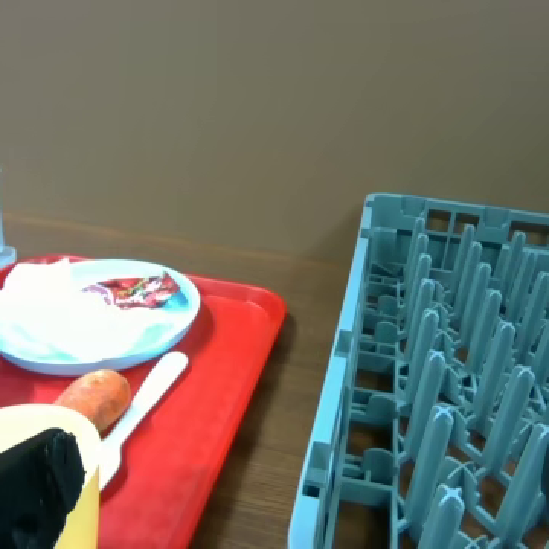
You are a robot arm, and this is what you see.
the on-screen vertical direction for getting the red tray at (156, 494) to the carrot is up
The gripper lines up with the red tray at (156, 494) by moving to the left.
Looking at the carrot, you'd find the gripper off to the right in this shot.
